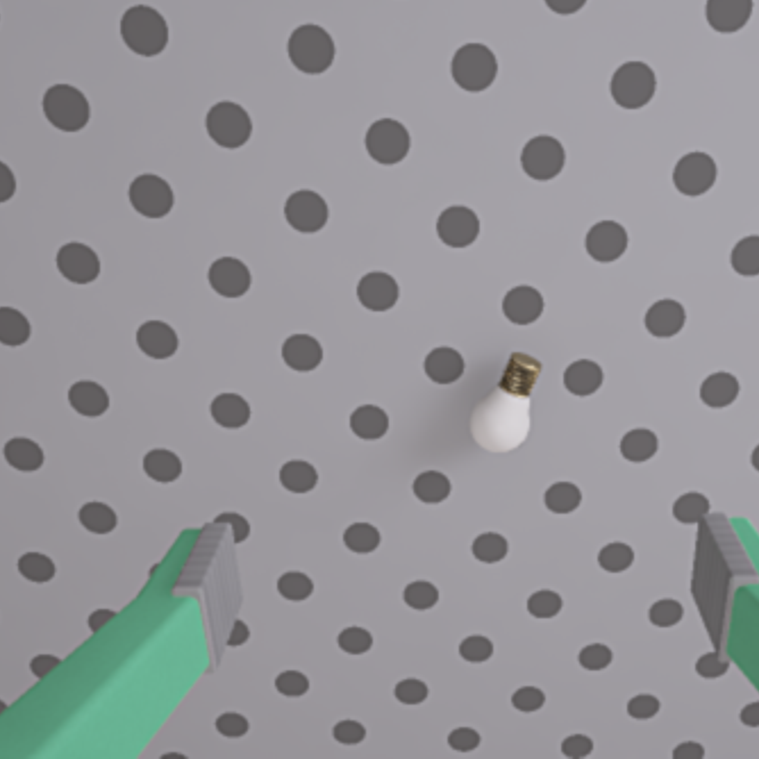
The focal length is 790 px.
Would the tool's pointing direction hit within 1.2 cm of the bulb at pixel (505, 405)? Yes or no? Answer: No.
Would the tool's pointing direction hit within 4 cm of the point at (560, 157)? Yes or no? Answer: No.
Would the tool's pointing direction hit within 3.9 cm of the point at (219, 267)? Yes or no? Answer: No.
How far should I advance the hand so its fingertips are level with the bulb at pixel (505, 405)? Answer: 10.5 cm.
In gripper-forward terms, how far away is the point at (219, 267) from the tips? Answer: 12.3 cm.
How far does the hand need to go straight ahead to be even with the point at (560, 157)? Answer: 12.5 cm.
